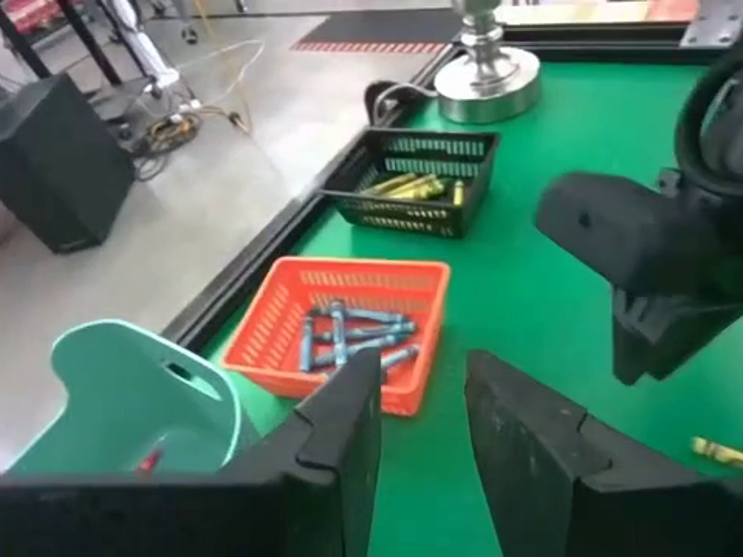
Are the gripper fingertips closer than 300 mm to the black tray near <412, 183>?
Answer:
Nope
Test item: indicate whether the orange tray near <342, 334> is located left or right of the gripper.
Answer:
The orange tray near <342, 334> lies to the gripper's left.
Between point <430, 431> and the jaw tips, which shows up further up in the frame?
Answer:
The jaw tips are further up in the frame.
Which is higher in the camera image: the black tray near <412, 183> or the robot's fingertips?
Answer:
The black tray near <412, 183> is higher in the camera image.
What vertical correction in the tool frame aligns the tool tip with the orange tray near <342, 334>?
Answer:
The gripper's vertical error to the orange tray near <342, 334>, expressed in its own frame, is 4.8 in down.
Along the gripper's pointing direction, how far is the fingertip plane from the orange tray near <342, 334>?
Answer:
The approach depth from the fingertips to the orange tray near <342, 334> is about 10.7 in.
